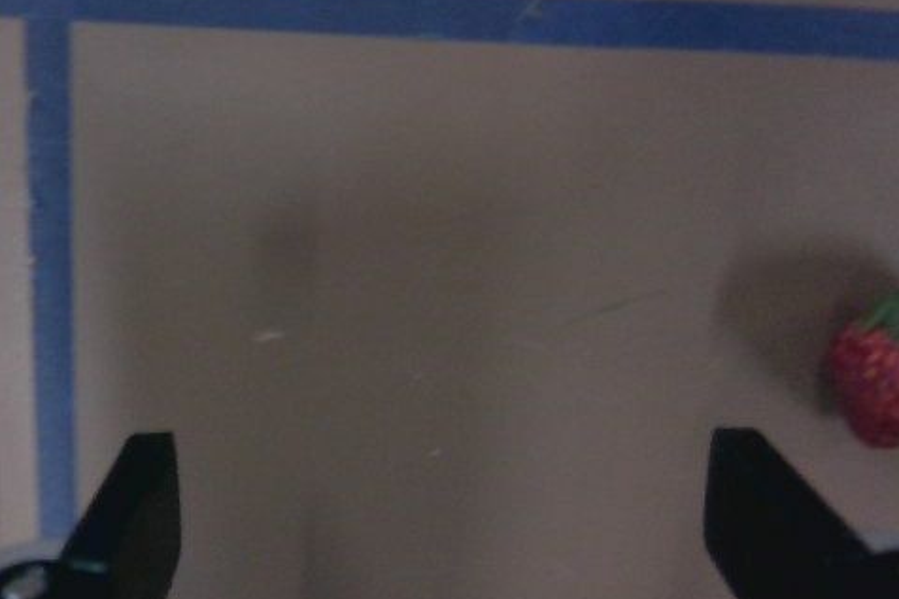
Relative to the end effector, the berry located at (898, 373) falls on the right.
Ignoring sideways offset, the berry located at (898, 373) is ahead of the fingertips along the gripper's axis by 2.3 centimeters.
